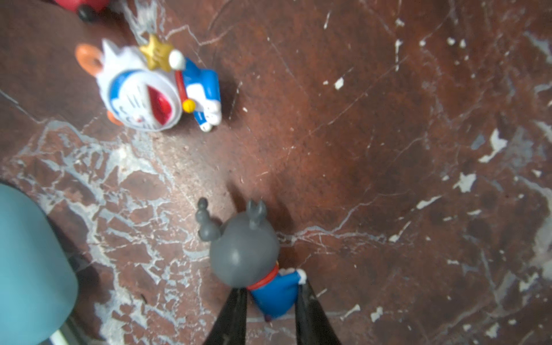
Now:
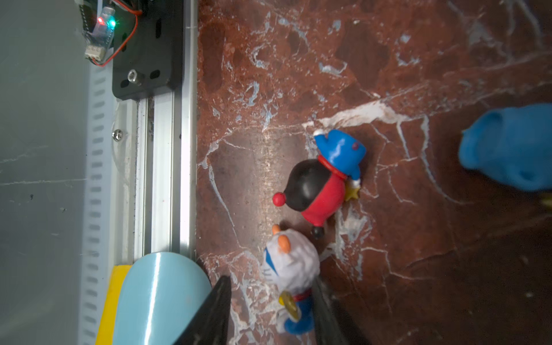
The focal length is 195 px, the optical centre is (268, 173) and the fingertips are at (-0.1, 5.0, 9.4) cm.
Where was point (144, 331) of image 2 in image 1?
out of view
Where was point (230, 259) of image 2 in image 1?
[35, 147]
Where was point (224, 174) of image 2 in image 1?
out of view
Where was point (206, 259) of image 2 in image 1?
[3, 170]
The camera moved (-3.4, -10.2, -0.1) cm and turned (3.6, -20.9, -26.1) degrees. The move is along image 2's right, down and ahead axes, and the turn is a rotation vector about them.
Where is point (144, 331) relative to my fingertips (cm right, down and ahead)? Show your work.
Same point in image 1: out of view, so can't triangulate
Estimated depth ≈ 12.2 cm
Right of the camera ≈ -7.8 cm
Down from the camera ≈ 9.3 cm
From the fingertips = (right, down, depth) - fingertips = (-7.8, 9.3, 12.2) - (-0.1, 5.0, 9.4) = (-7.7, 4.3, 2.8) cm
If I closed now, would that point be between the fingertips? no
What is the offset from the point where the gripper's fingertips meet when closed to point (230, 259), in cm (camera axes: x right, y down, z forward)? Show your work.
Same point in image 1: (35, 147)
Lens distortion: small
With the camera's turn undone = (35, 147) rotated by (-3.6, 20.9, 26.1) degrees = (181, 104)
Disparity in y = 104 - 259 = -155 px
Pixels from centre = 104 - 173 = -69 px
Depth = (focal length * move down - pixels from centre * move ahead) / disparity = (195 * (-10.2) - (-69) * (-0.1)) / (-155) = (-1989 - 6.9) / (-155) = -1995.9 / (-155) = 12.9 cm
Right of the camera ≈ -2.6 cm
Down from the camera ≈ 5.3 cm
From the fingertips = (right, down, depth) - fingertips = (-2.6, 5.3, 12.9) - (-0.1, 5.0, 9.4) = (-2.5, 0.3, 3.5) cm
If I closed now, would that point be between the fingertips? no
